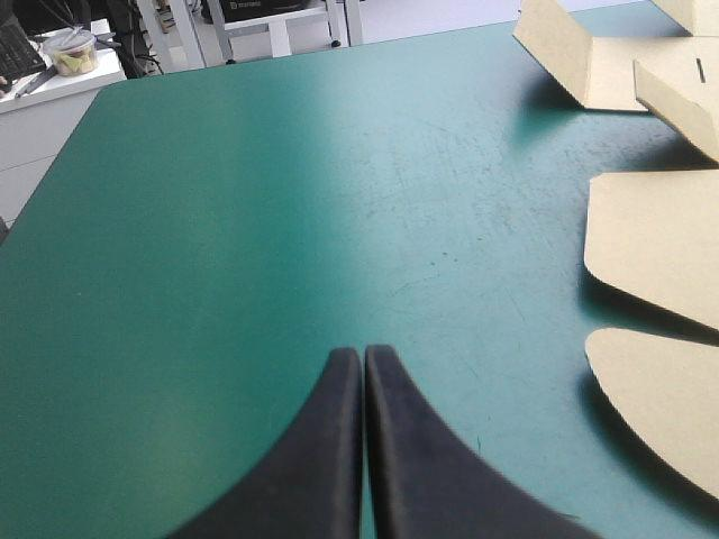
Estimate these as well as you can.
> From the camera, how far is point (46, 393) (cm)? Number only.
34.5
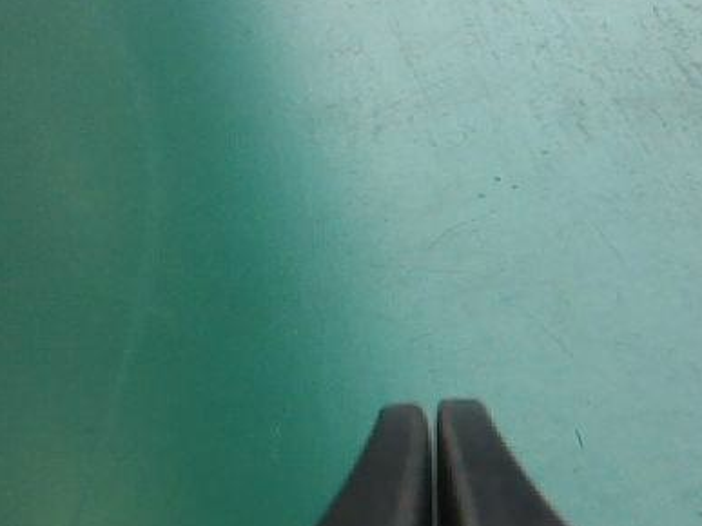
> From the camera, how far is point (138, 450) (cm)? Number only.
35.8
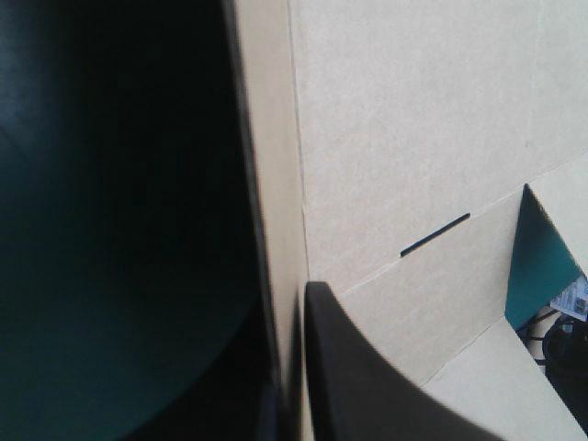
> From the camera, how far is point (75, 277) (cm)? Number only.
13.3
